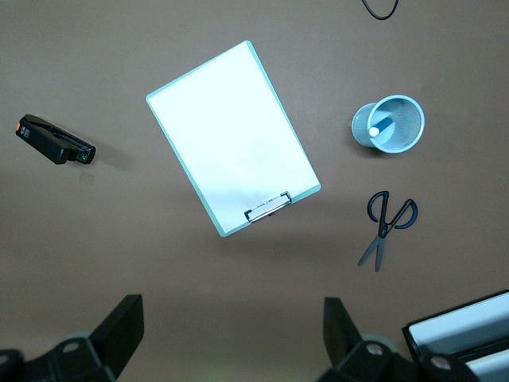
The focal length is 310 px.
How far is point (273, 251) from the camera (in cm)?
62.3
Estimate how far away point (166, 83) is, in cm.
57.6
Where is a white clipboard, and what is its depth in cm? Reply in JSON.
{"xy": [221, 117], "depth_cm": 58.1}
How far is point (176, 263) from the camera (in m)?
0.634
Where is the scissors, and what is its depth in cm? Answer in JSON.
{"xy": [384, 227], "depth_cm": 60.3}
